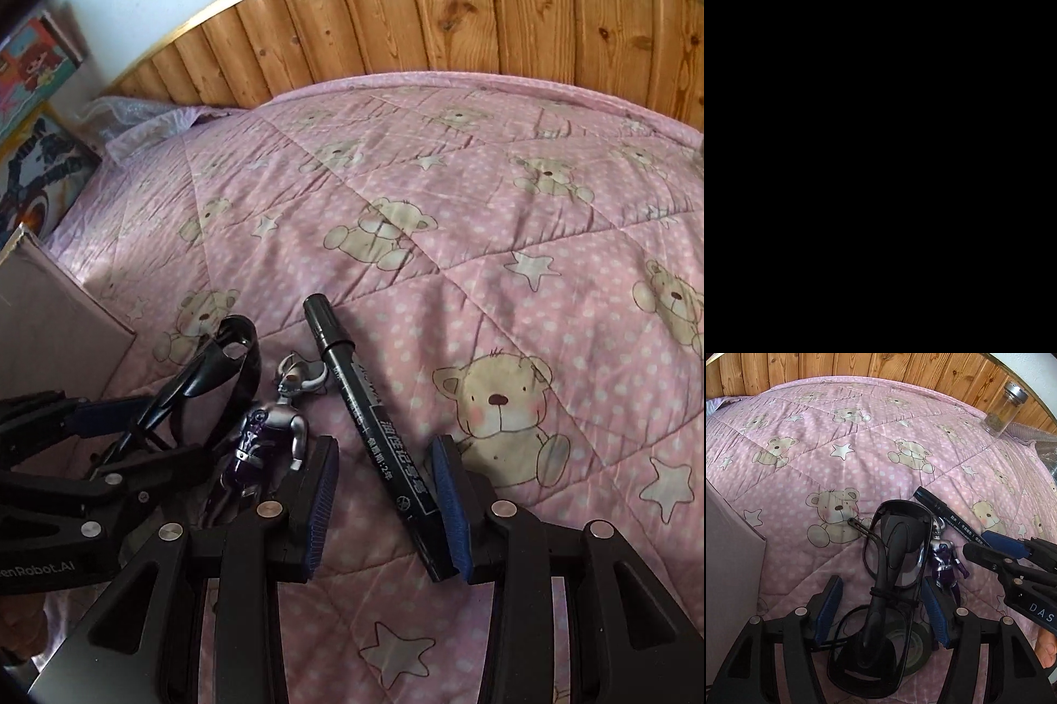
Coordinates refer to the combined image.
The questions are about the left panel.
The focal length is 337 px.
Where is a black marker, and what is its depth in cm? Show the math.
Position in the image: (374, 427)
Edges: (363, 444), (395, 429)
Apparent size = √((395 - 363)² + (444 - 429)²) = 35 px
Physical size ≈ 1.2 cm
Depth = focal length · physical size / apparent size = 337 · 1.2 / 35 = 11.6 cm
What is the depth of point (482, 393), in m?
0.128
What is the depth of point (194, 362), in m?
0.131
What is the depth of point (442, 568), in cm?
9.4
